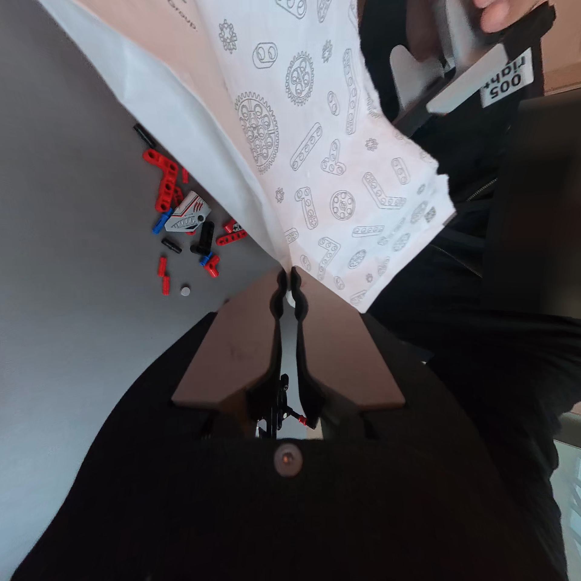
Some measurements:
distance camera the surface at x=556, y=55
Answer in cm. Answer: 141.5 centimetres
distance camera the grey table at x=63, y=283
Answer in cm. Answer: 15.0 centimetres
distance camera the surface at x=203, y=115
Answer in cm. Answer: 8.6 centimetres
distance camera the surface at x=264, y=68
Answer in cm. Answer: 11.1 centimetres
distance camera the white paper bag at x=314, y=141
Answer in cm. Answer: 14.0 centimetres
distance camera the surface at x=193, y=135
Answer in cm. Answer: 8.6 centimetres
